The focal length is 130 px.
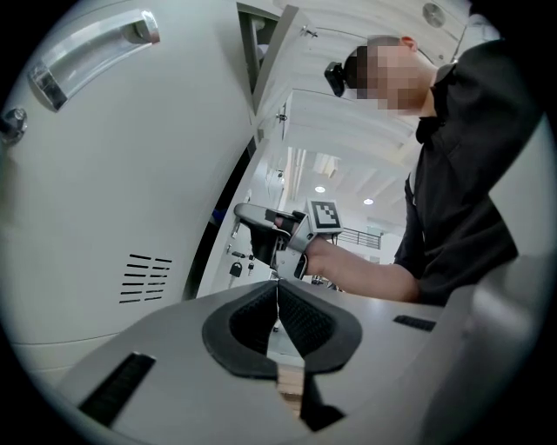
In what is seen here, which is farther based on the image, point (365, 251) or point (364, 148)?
point (365, 251)

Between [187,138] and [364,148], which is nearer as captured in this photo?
[187,138]

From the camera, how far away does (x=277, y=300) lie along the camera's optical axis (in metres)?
0.10

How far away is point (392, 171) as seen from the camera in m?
1.54

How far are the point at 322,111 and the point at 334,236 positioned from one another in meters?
1.89

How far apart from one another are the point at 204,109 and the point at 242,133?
0.407ft

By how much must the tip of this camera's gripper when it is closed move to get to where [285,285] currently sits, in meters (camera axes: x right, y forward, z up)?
(-0.002, -0.012, 0.002)

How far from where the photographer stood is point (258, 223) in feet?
0.71

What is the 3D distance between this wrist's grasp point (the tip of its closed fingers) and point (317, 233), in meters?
0.11

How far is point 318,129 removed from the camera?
160.3 cm

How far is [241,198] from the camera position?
24.0cm

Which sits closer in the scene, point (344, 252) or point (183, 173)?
point (183, 173)

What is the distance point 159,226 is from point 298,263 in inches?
8.02

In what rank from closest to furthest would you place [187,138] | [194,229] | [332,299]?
[332,299] → [187,138] → [194,229]

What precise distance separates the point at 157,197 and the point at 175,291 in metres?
0.14

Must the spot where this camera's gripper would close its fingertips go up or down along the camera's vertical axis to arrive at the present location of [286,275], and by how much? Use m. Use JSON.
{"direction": "down", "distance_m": 0.035}

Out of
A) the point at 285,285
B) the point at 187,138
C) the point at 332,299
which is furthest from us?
the point at 187,138

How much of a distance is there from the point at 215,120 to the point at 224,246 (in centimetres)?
20.2

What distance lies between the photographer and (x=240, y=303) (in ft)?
0.23

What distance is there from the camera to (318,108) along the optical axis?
4.376ft

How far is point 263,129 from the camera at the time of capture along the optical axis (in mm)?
316

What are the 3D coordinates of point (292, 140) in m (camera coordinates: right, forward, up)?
(0.202, 1.648, 1.114)

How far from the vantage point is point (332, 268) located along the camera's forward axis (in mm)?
193

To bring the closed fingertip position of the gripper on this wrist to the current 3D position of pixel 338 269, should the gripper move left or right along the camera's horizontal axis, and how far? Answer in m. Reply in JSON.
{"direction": "right", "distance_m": 0.088}

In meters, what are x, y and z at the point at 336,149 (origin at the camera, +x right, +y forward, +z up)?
(0.810, 1.615, 0.987)

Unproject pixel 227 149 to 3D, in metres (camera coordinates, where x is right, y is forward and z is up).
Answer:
(-0.093, 0.216, 0.131)

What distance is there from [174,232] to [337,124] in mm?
2071
